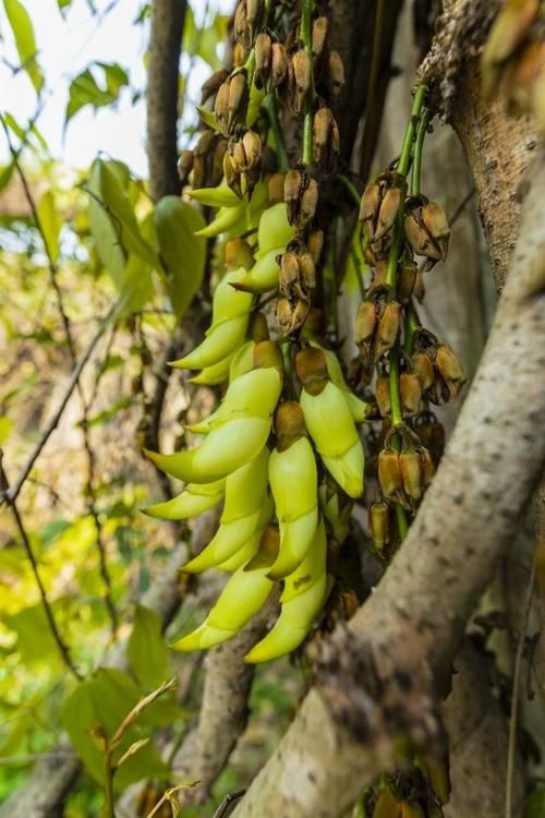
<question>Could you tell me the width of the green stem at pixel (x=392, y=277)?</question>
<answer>4 millimeters</answer>
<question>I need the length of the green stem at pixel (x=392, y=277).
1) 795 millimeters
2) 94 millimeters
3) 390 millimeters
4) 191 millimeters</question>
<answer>4)</answer>
